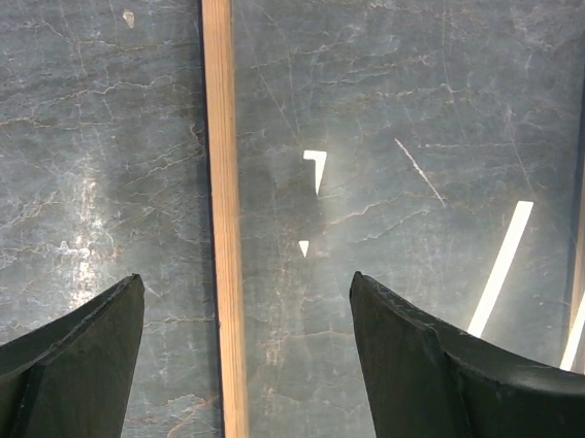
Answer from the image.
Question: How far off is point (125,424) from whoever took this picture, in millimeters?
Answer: ~302 mm

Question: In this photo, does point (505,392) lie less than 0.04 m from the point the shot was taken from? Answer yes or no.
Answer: No

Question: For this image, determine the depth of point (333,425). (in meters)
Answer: ~0.358 m

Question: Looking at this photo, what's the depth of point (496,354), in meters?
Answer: ~0.086 m

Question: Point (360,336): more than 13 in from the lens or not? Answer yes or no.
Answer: No

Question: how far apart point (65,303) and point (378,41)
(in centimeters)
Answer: ~27.9 cm

